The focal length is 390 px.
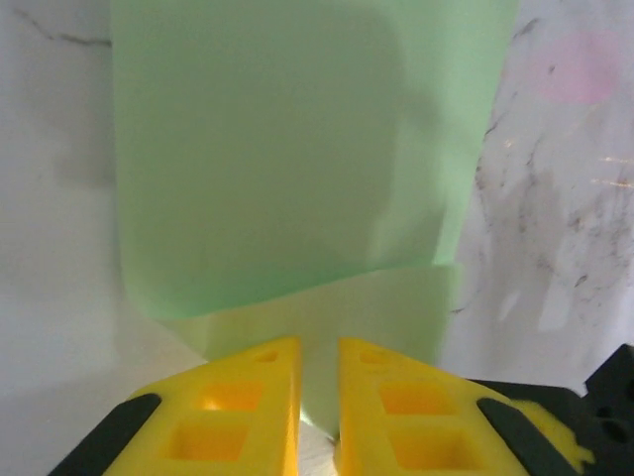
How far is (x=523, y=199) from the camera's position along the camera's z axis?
5.96 inches

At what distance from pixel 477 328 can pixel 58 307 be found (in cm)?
14.4

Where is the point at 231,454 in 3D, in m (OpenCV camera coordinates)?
(-0.013, 0.033, 0.058)

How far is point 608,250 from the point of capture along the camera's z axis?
226 millimetres

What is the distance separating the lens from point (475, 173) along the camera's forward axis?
0.419 feet

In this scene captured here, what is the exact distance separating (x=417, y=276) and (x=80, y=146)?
0.312ft

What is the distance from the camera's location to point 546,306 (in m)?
0.193

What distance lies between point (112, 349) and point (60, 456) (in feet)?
0.074

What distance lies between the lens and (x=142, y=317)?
0.248ft

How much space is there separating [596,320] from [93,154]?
11.61 inches

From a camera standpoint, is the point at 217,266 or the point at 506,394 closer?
the point at 217,266

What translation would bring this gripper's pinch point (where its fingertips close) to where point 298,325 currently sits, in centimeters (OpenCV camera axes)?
(-0.5, -0.8, 0.1)

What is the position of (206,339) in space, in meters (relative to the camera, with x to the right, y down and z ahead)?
(-0.024, 0.022, 0.084)

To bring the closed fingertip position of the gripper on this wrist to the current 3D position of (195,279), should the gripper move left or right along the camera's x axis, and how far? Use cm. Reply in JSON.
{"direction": "left", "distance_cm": 2.6}

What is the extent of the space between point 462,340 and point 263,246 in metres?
0.102

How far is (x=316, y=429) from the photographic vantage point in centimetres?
11.4

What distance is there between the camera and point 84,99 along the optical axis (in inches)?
2.40

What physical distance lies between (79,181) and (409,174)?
0.079 metres

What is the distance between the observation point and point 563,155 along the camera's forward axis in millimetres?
161

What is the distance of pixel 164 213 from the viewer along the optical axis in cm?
7.3

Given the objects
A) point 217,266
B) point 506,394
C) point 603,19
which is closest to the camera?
point 217,266

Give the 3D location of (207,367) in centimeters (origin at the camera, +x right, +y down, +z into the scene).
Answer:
(-2.1, 2.5, 7.4)

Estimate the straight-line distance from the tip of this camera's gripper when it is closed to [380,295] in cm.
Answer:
2.7

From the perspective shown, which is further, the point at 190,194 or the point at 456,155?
the point at 456,155

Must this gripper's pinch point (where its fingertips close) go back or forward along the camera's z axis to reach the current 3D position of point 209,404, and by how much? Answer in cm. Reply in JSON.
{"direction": "back", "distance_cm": 2.5}

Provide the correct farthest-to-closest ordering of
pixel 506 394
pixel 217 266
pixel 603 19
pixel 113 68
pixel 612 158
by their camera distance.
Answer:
pixel 612 158 > pixel 603 19 > pixel 506 394 > pixel 217 266 > pixel 113 68

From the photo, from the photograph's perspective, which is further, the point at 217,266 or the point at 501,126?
the point at 501,126
